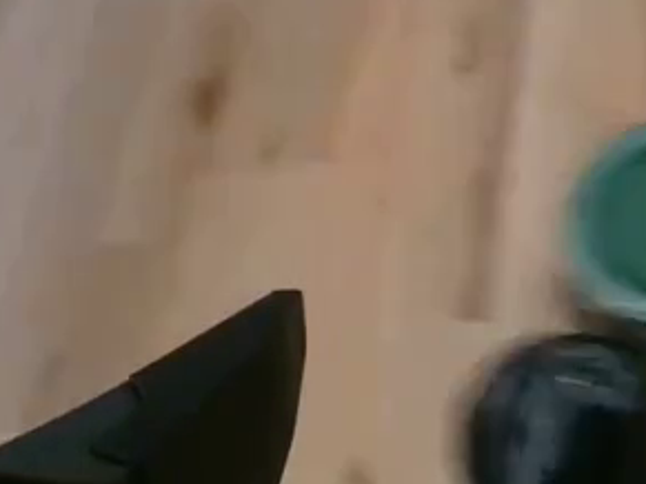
Q: Give the depth of the blurred dark-lidded jar located at (569,445) relative to the camera. [meters]
A: Roughly 0.132 m.
Q: Find the real distance, not the image one, between point (438,167) and the blurred dark-lidded jar located at (569,445). [meters]
A: Roughly 0.159 m.
Q: what depth is point (338,380) at
[meters]
A: Roughly 0.265 m.
Q: how far past point (438,167) is point (129,52), depth-wise
[meters]
A: Roughly 0.079 m.
Q: Determine whether point (525,225) is positioned at a distance of less than 0.6 m from the camera. Reply YES or NO.
A: YES.
Q: What is the range offset of point (338,18) behind point (176,425) in meters?
A: Roughly 0.245 m.
Q: I need the actual distance from point (129,52) to point (338,18), not the on-screen one. [meters]
A: Roughly 0.106 m.
